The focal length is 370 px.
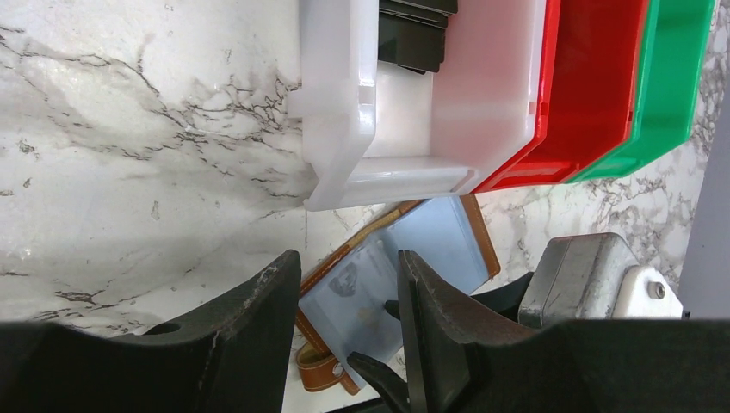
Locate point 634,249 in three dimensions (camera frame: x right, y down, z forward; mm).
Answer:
(369, 54, 513)

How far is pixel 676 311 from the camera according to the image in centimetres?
12.4

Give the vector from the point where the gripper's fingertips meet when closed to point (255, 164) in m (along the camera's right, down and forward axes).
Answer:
(-0.056, -0.045, 0.059)

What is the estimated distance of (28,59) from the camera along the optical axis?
0.151 metres

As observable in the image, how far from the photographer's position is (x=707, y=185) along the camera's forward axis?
2.060 ft

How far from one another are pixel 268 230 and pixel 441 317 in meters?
0.158

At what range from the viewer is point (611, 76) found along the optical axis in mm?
276

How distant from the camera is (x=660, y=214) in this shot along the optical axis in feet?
1.780

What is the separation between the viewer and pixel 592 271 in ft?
0.377

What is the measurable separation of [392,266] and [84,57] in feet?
0.686

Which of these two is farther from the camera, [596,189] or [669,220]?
[669,220]

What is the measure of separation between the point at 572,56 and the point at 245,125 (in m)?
0.262

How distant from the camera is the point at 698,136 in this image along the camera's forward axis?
572 mm

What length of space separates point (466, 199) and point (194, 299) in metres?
0.205

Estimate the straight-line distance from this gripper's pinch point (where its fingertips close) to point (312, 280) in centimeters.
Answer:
9.8

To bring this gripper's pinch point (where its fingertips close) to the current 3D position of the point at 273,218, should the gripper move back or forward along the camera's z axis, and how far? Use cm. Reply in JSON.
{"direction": "forward", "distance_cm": 7.1}

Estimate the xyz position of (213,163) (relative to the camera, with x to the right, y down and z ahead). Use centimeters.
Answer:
(-8.2, -2.5, 19.7)

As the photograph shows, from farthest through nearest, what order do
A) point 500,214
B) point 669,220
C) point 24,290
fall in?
point 669,220 > point 500,214 > point 24,290

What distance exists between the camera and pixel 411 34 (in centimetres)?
23.0

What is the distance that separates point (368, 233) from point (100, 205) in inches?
6.03

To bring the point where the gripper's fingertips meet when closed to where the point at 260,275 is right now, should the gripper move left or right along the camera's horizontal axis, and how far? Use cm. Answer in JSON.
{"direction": "left", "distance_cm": 2.5}

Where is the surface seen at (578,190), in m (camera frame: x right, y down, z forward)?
(0.228, -0.022, 0.404)

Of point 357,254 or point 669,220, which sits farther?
point 669,220

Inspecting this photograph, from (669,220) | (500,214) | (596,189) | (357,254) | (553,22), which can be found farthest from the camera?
(669,220)

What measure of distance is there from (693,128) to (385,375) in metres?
0.627

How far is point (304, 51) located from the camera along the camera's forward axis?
204mm

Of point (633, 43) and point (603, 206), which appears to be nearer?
point (633, 43)
